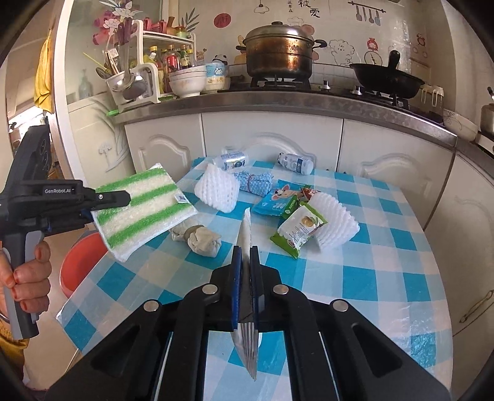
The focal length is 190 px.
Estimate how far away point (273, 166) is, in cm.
51.9
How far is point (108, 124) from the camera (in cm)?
62.5
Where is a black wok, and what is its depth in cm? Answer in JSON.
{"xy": [388, 80], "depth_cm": 39.8}
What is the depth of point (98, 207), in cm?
15.3
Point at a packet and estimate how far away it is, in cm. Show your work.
Location: (299, 227)
Endpoints: (282, 249), (315, 209)
Span in the image = √((315 − 282)² + (249 − 209)²) = 52 px
Real span ≈ 7.6 cm
Depth = focal length × real span / span in the image = 190 × 7.6 / 52 = 27.8 cm
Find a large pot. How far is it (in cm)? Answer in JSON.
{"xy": [278, 49], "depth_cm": 46.6}
